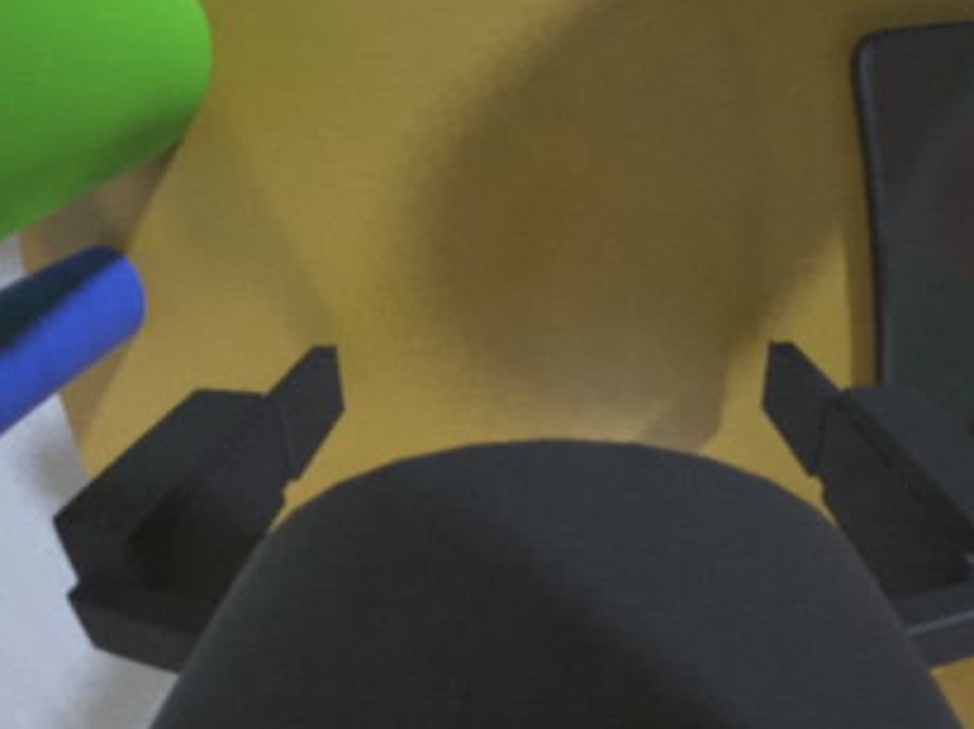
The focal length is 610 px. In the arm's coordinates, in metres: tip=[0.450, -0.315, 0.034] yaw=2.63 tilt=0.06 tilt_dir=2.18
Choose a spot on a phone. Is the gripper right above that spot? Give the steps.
Phone: at (970, 219)
Where the gripper would land: (550, 364)
Error right in the image ~ 0.107 m
Error up in the image ~ 0.036 m
Image right, in the arm's axes = (cos(yaw), sin(yaw)) = (cos(2.63), sin(2.63)) = (-0.872, 0.490)
Image up, in the arm's axes = (-sin(yaw), cos(yaw)) = (-0.490, -0.872)
Move = error right * image right + error up * image up = 0.107 * (-0.872, 0.490) + 0.036 * (-0.490, -0.872) = (-0.111, 0.021) m
Target = tip + move = (0.450, -0.315) + (-0.111, 0.021) = (0.339, -0.294) m
Length of the move = sqrt((-0.111)**2 + 0.021**2) = 0.113 m
Lined up (within 0.02 m)? 0.113 >= 0.02, so no
